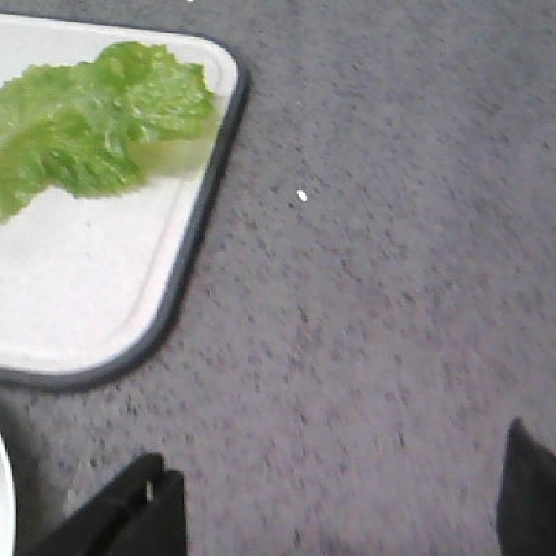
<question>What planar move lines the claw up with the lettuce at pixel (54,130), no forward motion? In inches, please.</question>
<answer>5.6 to the left / 1.4 up</answer>
